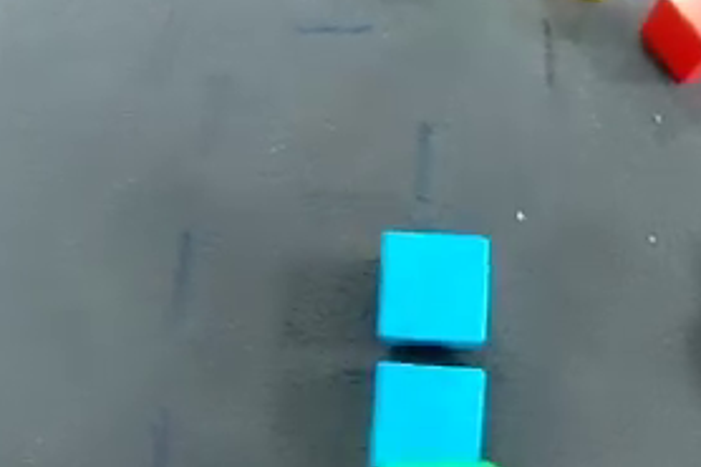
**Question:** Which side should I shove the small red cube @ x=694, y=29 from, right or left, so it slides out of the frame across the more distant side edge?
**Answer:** right

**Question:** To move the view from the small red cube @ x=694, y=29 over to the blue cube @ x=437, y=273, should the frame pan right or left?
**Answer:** left

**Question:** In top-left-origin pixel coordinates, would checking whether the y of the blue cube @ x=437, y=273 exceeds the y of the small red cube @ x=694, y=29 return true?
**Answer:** yes

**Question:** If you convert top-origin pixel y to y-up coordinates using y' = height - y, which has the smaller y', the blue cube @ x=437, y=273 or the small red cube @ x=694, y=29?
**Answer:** the blue cube

